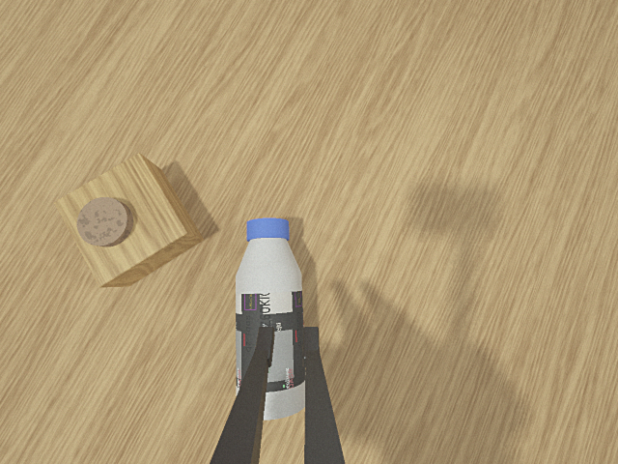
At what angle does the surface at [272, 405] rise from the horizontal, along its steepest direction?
9°
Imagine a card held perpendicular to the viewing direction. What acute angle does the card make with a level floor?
9°
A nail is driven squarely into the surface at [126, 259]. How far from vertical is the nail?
0°
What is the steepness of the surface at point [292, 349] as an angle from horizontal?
44°
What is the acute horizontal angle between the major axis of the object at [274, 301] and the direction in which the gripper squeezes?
87°
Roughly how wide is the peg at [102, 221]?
0.03 meters
